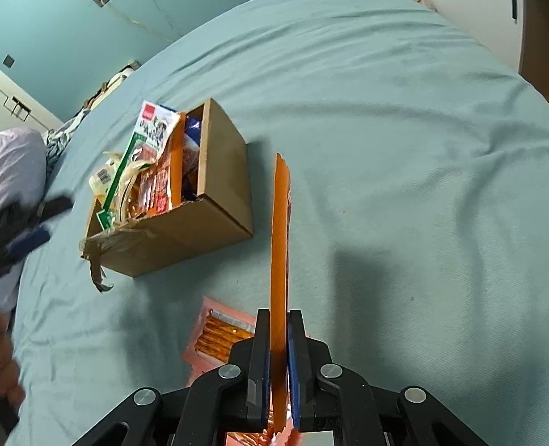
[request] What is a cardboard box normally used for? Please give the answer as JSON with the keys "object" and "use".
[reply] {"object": "cardboard box", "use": "storing or carrying items"}
[request] How far off is point 160,63 from whoever took this picture?
[reply] 0.676 meters.
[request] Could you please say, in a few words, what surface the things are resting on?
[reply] A grey-green fabric sheet
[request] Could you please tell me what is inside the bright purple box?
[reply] The box is actually brown, and it holds several colourful packets.
[request] Which sits further from the lens, the bed at 434,167 or the green-and-white packet at 143,141?
[reply] The green-and-white packet.
[request] Estimate the true distance between the bed at 434,167 and the green-and-white packet at 143,141.
[reply] 0.270 meters.
